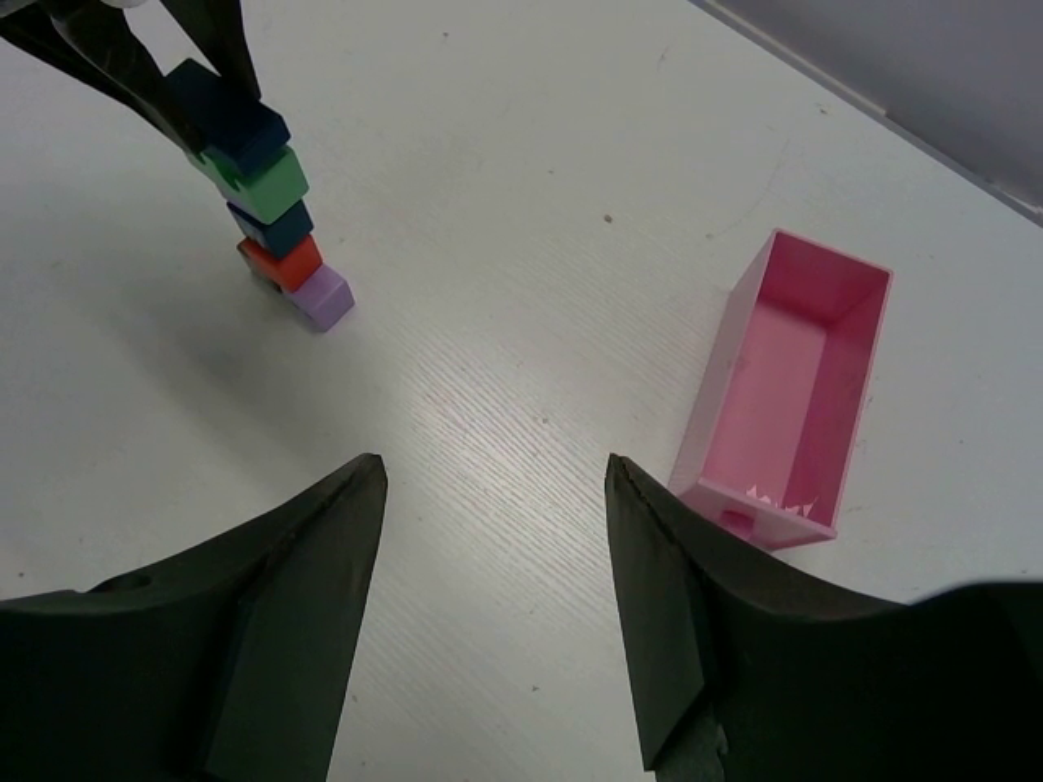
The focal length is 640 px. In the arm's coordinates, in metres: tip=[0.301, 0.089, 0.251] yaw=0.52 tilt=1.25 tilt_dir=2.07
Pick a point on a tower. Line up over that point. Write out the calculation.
Tower: pixel (274, 228)
Where the gripper would land: (487, 574)
Offset right in the image ≈ -0.120 m
Offset up in the image ≈ 0.170 m
Image right, in the arm's axes = (cos(yaw), sin(yaw)) = (cos(0.52), sin(0.52)) = (0.868, 0.497)
Image up, in the arm's axes = (-sin(yaw), cos(yaw)) = (-0.497, 0.868)
Move = offset right * image right + offset up * image up = -0.120 * (0.868, 0.497) + 0.170 * (-0.497, 0.868) = (-0.189, 0.088) m
Goal = tip + move = (0.301, 0.089) + (-0.189, 0.088) = (0.112, 0.177) m
Length of the move = sqrt((-0.189)^2 + 0.088^2) = 0.208 m
Already lined up (within 0.02 m)? 0.208 >= 0.02, so no
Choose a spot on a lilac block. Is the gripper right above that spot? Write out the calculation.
Lilac block: pixel (326, 298)
Where the gripper would land: (487, 574)
Offset right in the image ≈ -0.104 m
Offset up in the image ≈ 0.161 m
Image right, in the arm's axes = (cos(yaw), sin(yaw)) = (cos(0.52), sin(0.52)) = (0.868, 0.497)
Image up, in the arm's axes = (-sin(yaw), cos(yaw)) = (-0.497, 0.868)
Move = offset right * image right + offset up * image up = -0.104 * (0.868, 0.497) + 0.161 * (-0.497, 0.868) = (-0.170, 0.088) m
Goal = tip + move = (0.301, 0.089) + (-0.170, 0.088) = (0.131, 0.177) m
Length of the move = sqrt((-0.170)^2 + 0.088^2) = 0.191 m
Lined up (within 0.02 m)? 0.191 >= 0.02, so no
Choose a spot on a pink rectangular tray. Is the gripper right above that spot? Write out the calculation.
Pink rectangular tray: pixel (716, 391)
Where the gripper would land: (487, 574)
Offset right in the image ≈ 0.126 m
Offset up in the image ≈ 0.097 m
Image right, in the arm's axes = (cos(yaw), sin(yaw)) = (cos(0.52), sin(0.52)) = (0.868, 0.497)
Image up, in the arm's axes = (-sin(yaw), cos(yaw)) = (-0.497, 0.868)
Move = offset right * image right + offset up * image up = 0.126 * (0.868, 0.497) + 0.097 * (-0.497, 0.868) = (0.061, 0.147) m
Goal = tip + move = (0.301, 0.089) + (0.061, 0.147) = (0.362, 0.236) m
Length of the move = sqrt(0.061^2 + 0.147^2) = 0.159 m
Lined up (within 0.02 m)? 0.159 >= 0.02, so no
